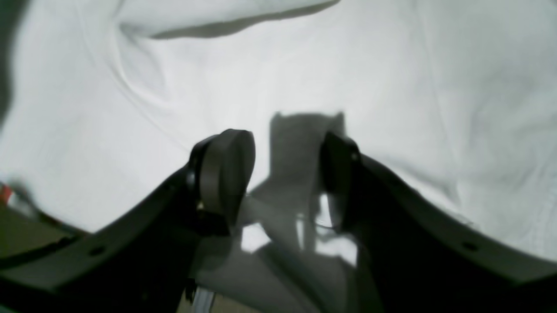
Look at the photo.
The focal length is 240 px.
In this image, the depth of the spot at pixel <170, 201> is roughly 7.3 centimetres.
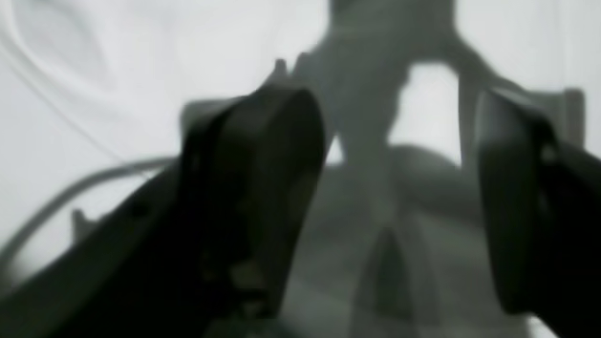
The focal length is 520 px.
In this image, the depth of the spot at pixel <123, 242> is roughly 7.7 centimetres.
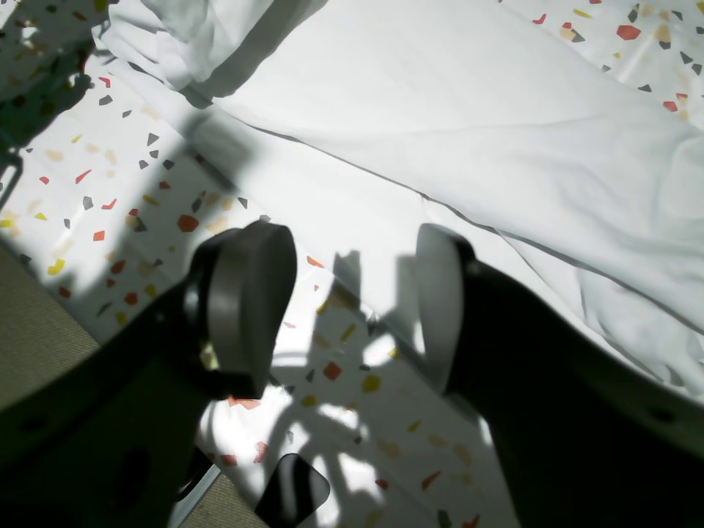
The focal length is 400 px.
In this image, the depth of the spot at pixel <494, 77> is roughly 29.1 centimetres.
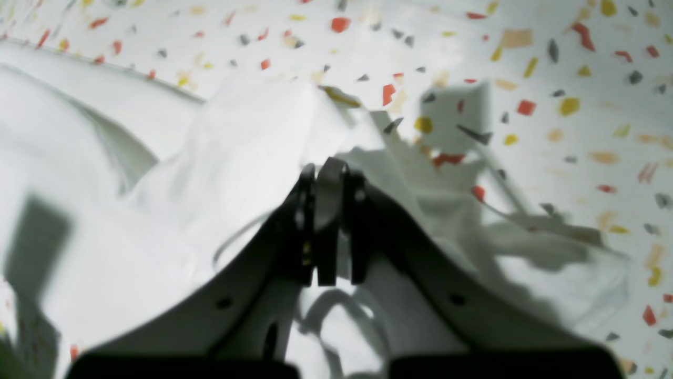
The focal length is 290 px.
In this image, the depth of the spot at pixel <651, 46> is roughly 17.4 centimetres.
